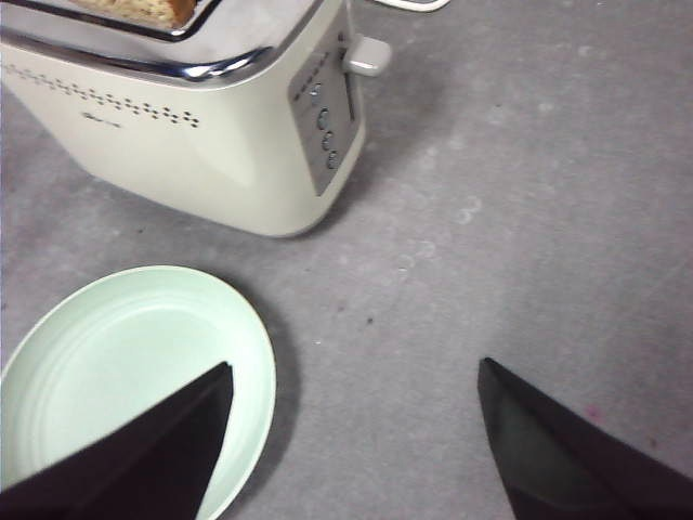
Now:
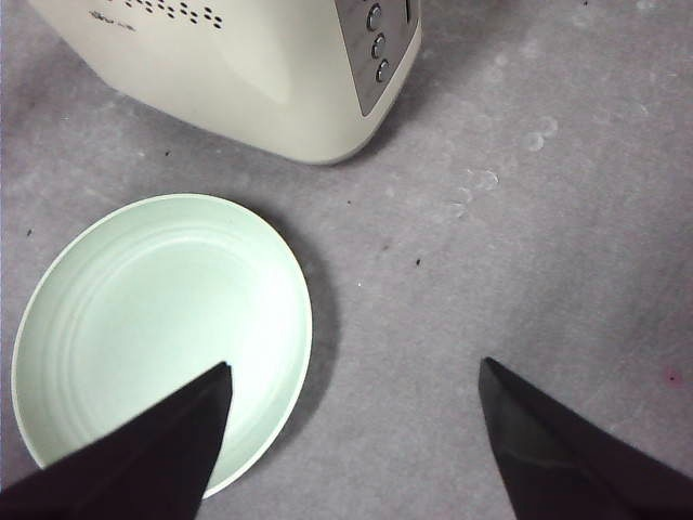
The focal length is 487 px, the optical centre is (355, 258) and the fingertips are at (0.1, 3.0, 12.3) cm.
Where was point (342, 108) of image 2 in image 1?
[299, 190]
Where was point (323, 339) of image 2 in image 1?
[286, 395]
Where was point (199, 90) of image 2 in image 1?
[174, 176]
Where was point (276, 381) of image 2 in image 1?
[242, 434]
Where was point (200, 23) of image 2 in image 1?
[180, 123]
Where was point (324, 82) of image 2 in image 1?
[283, 169]
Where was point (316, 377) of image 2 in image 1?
[280, 430]
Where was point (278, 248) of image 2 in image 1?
[244, 312]
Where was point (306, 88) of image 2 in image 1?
[269, 173]
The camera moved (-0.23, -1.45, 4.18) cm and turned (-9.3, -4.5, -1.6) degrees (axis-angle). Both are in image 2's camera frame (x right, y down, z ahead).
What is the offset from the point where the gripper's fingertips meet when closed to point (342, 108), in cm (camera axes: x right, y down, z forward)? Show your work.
Match in image 1: (299, 190)
Lens distortion: small
Corrected for the turn = (299, 190) rotated by (9.3, 4.5, 1.6) degrees = (339, 106)
Parallax in x = 339 - 342 = -3 px, too small to triangulate
Depth ≈ 29.0 cm
Right of the camera = (x - centre x) · depth / focal length = (342 - 355) · 29.0 / 487 = -0.8 cm
Down from the camera = (y - centre y) · depth / focal length = (108 - 258) · 29.0 / 487 = -8.9 cm
Offset = (right, down, depth) - fingertips = (-0.8, -8.9, 29.0) - (0.1, 3.0, 12.3) = (-0.9, -11.9, 16.7) cm
If I closed now, would that point be between the fingertips? no
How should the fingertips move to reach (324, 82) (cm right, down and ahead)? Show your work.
Match in image 1: (283, 169)
Lens distortion: small
Corrected for the turn = (283, 169) rotated by (9.3, 4.5, 1.6) degrees = (323, 84)
Parallax in y = 84 - 82 = 2 px, too small to triangulate
Depth ≈ 26.4 cm
Right of the camera = (x - centre x) · depth / focal length = (324 - 355) · 26.4 / 487 = -1.7 cm
Down from the camera = (y - centre y) · depth / focal length = (82 - 258) · 26.4 / 487 = -9.5 cm
Offset = (right, down, depth) - fingertips = (-1.7, -9.5, 26.4) - (0.1, 3.0, 12.3) = (-1.8, -12.5, 14.1) cm
If I closed now, would that point be between the fingertips? no
